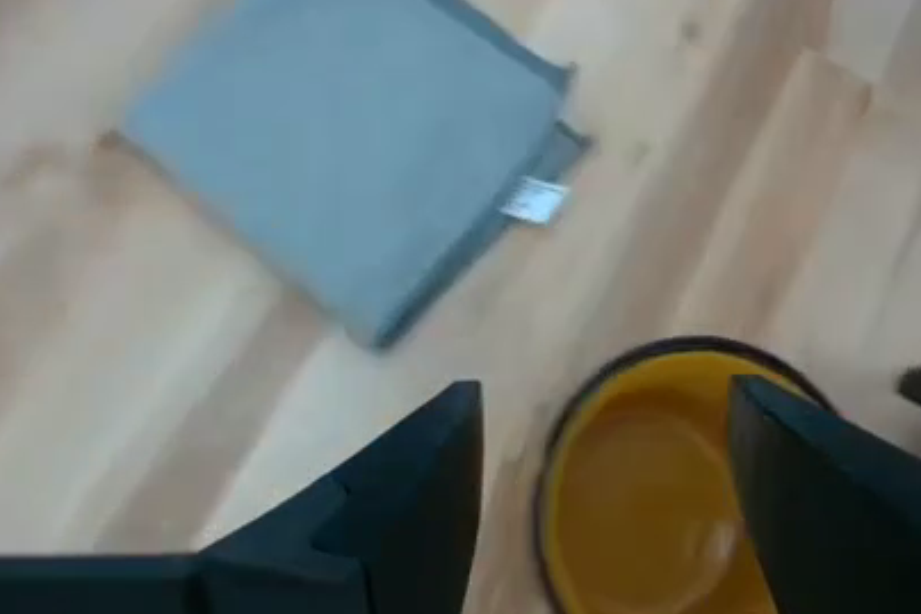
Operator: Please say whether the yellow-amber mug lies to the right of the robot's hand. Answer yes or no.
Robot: yes
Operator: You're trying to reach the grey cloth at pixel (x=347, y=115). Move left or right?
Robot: left
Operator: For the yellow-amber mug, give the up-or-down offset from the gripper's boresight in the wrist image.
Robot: down by 0.159 m
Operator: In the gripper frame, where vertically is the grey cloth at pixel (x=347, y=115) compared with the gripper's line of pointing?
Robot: up by 0.013 m
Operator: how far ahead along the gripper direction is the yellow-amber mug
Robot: ~0.160 m
